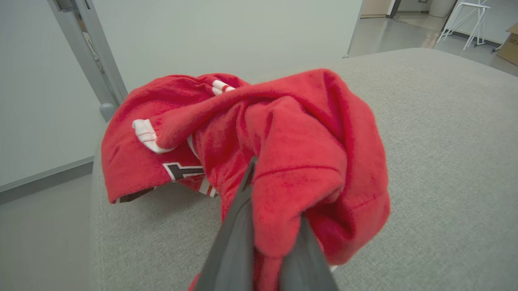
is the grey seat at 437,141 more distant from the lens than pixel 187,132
Yes
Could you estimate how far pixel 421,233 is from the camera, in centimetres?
19.0 cm
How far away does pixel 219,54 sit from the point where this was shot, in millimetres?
669 mm
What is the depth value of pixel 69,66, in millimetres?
481 mm
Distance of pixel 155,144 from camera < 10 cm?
No
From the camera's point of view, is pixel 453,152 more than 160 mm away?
Yes
